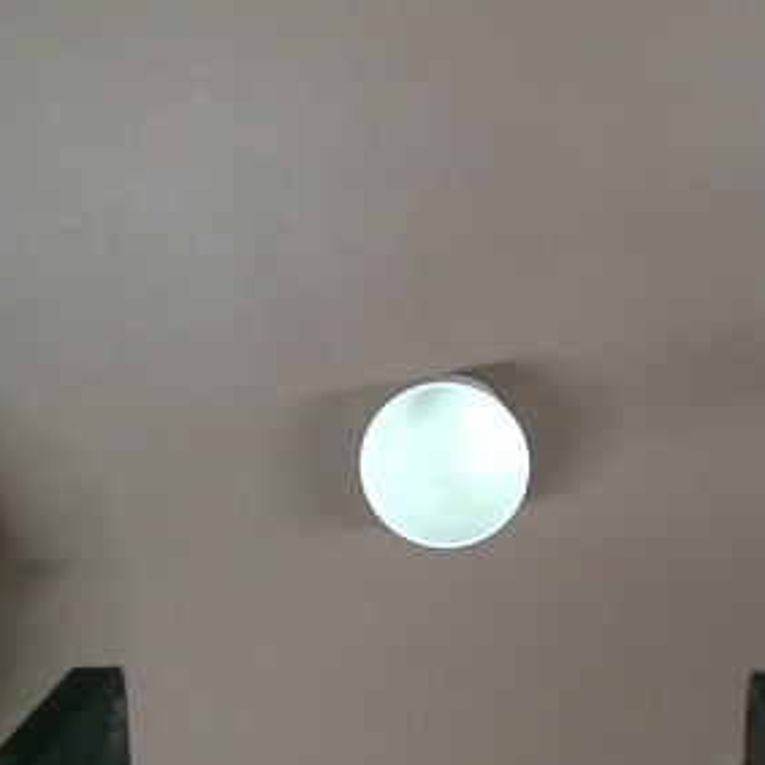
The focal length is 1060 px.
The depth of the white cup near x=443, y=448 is 48 centimetres.
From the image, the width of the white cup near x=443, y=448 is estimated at 8 centimetres.
